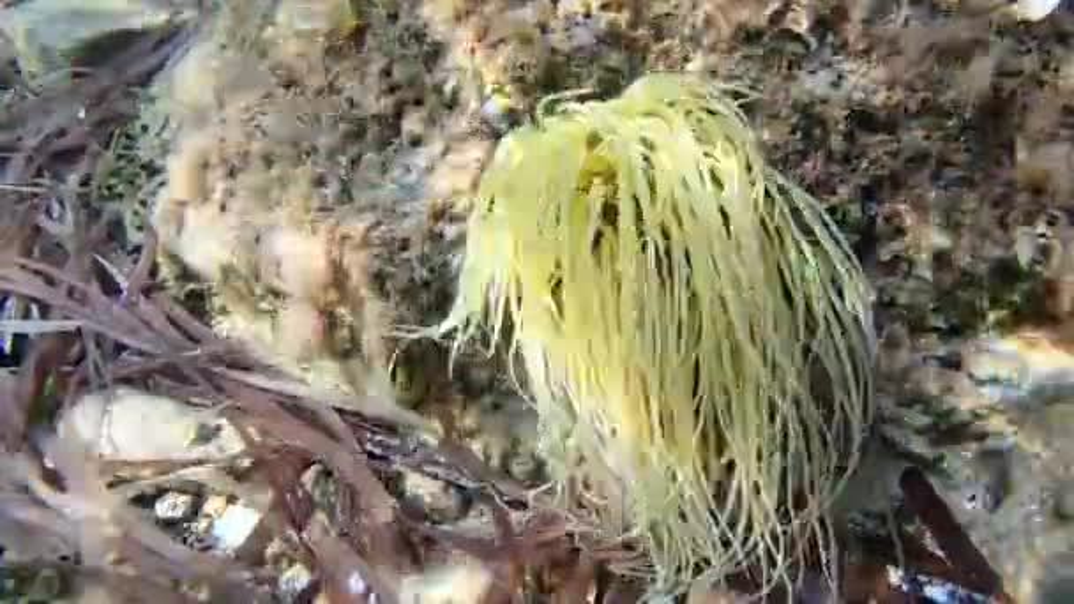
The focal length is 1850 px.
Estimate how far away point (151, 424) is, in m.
0.548
